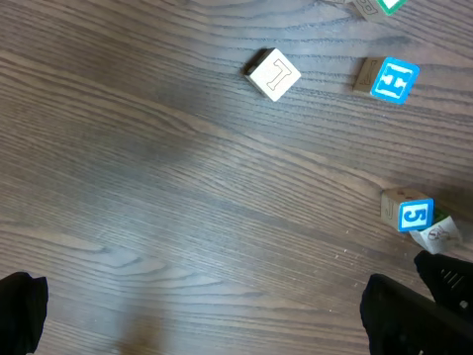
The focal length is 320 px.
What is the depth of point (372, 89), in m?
0.255
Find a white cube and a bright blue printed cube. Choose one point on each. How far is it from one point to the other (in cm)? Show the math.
White cube: pixel (274, 74), depth ~ 25.3 cm
Bright blue printed cube: pixel (386, 78), depth ~ 25.2 cm
Gap across the image ~ 8.9 cm
Depth gap = 25.3 - 25.2 = 0.1 cm
Total distance = sqrt(gap across the image**2 + depth gap**2) = sqrt(8.9**2 + 0.1**2) = 8.9 cm
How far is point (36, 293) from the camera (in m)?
0.096
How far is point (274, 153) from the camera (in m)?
0.306
